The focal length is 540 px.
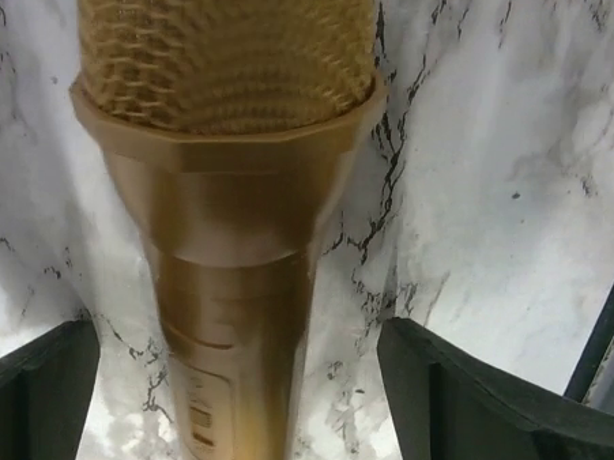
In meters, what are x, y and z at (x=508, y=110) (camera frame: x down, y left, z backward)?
(-0.027, -0.046, -0.128)

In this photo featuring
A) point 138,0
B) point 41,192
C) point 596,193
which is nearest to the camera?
point 138,0

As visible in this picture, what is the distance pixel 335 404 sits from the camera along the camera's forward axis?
0.577 ft

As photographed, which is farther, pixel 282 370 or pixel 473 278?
pixel 473 278

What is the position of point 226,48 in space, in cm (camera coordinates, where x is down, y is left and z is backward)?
(-2.2, 1.0, -6.6)

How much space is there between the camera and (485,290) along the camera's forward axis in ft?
0.514

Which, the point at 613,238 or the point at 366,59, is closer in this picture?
the point at 366,59

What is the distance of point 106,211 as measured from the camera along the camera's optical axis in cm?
12.8

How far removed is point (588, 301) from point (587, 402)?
0.156 ft

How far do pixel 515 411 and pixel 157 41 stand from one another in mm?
74

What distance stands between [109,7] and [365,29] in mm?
34

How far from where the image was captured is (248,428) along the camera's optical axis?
0.117 meters

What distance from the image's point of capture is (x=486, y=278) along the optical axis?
0.506 ft

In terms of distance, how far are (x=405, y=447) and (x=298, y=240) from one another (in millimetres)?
71

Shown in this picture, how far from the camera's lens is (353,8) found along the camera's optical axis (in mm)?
72

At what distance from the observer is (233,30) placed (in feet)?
0.214

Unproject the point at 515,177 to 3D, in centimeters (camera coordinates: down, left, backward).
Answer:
(-1.3, -5.1, -13.8)

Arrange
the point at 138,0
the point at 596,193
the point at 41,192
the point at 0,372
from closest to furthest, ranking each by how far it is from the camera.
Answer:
1. the point at 138,0
2. the point at 0,372
3. the point at 41,192
4. the point at 596,193

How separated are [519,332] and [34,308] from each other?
14.3 cm

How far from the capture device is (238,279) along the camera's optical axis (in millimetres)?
90

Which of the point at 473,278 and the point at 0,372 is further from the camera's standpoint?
the point at 473,278

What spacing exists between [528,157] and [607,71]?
0.024 metres

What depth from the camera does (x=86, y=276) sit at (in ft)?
0.450
